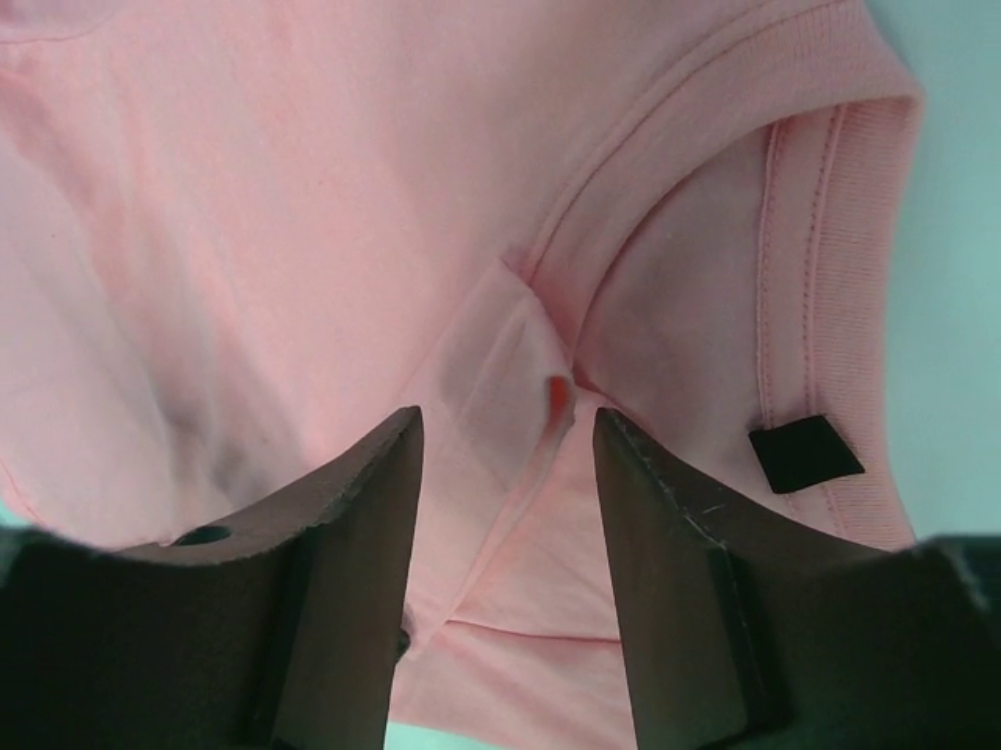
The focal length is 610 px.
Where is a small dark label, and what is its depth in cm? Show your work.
Position in the image: (804, 453)
Endpoints: (760, 465), (844, 441)
Size in pixels = sqrt((844 - 760)^2 + (465 - 441)^2) = 87 px
True size ≈ 1.8 cm
Depth = focal length * true size / size in pixels = 610 * 1.8 / 87 = 12.6 cm
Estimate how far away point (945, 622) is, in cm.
3.2
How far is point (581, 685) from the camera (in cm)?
19.6
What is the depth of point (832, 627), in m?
0.042
